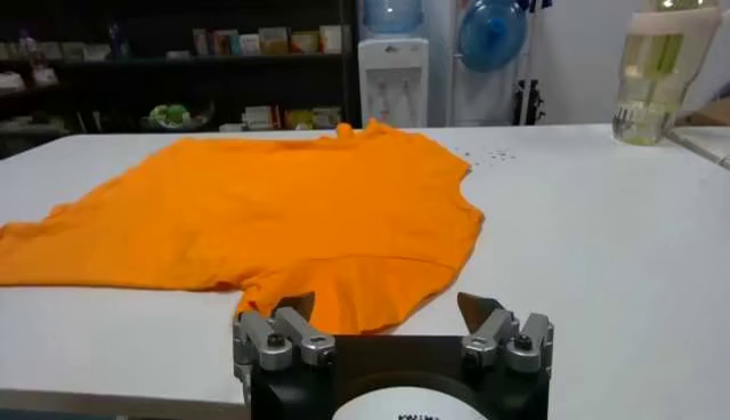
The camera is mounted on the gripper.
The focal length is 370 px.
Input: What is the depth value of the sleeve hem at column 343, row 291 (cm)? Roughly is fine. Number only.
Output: 32
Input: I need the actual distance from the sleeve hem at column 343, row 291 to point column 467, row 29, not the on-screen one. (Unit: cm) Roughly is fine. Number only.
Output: 151
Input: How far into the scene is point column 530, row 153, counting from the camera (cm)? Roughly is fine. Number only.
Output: 59
